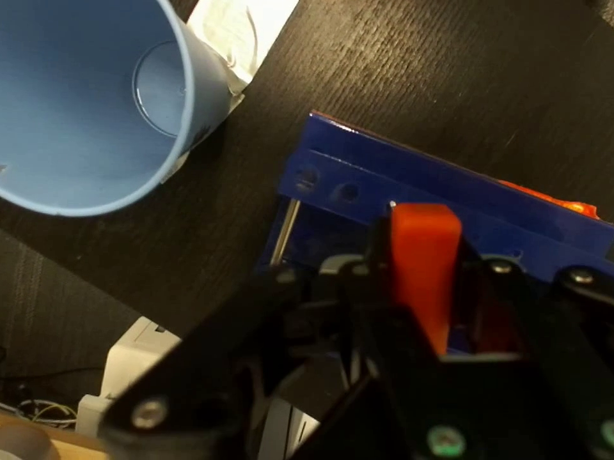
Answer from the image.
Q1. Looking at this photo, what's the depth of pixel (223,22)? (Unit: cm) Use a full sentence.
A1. Relative to the camera, pixel (223,22) sits at a depth of 30.9 cm.

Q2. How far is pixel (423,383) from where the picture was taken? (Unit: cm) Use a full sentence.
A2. Pixel (423,383) has a depth from the camera of 7.5 cm.

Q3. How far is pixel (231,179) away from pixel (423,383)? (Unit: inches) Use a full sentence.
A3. The direct distance between pixel (231,179) and pixel (423,383) works out to 10.8 in.

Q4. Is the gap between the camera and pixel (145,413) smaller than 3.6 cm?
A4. No.

